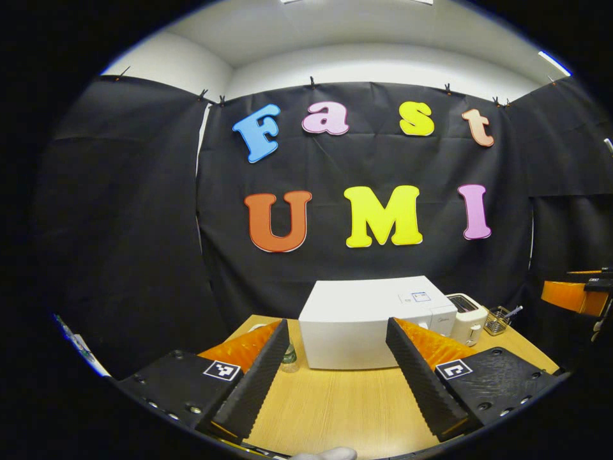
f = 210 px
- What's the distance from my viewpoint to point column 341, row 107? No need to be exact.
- Estimated at 0.87 metres.
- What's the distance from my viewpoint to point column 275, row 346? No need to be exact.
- Estimated at 0.11 metres.
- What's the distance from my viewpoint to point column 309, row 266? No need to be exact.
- Estimated at 0.90 metres.
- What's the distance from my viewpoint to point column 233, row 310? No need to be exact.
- Estimated at 0.96 metres.
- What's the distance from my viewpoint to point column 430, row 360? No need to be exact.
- Estimated at 0.07 metres.
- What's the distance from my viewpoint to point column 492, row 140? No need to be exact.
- Estimated at 0.66 metres.
